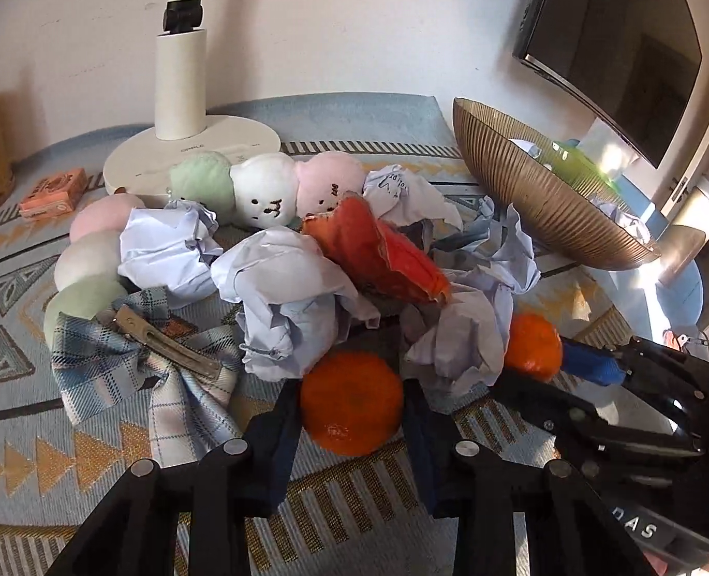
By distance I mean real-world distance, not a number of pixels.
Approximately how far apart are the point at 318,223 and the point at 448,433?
90 mm

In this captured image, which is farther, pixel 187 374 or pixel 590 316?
pixel 590 316

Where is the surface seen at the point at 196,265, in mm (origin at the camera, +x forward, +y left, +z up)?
(128, 69, 10)

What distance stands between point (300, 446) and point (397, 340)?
0.07 meters

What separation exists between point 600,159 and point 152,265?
63.9cm

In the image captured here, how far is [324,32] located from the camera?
0.895 ft

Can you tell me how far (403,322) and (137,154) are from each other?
25.1 centimetres

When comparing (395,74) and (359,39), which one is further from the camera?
(395,74)

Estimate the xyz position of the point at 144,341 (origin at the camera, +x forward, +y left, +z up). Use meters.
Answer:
(0.099, 0.079, -0.019)

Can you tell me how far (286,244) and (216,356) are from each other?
0.05 metres

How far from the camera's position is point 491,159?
21.6cm

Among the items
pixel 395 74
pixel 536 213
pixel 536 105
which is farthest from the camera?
pixel 536 105

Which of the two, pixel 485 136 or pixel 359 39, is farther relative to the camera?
pixel 359 39

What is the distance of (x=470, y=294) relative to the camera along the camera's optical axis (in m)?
0.12

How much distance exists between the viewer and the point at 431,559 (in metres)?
0.09

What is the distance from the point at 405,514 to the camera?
104 millimetres

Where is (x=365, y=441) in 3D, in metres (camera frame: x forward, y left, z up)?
(0.099, -0.004, -0.052)

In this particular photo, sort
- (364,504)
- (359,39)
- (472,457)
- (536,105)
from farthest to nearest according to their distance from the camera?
(536,105) → (359,39) → (364,504) → (472,457)

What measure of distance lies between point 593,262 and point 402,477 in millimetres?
229

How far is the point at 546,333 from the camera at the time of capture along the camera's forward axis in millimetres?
132

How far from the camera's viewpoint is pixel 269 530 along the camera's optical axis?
3.53 inches

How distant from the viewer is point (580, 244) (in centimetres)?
19.8

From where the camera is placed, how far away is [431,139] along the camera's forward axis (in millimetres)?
370
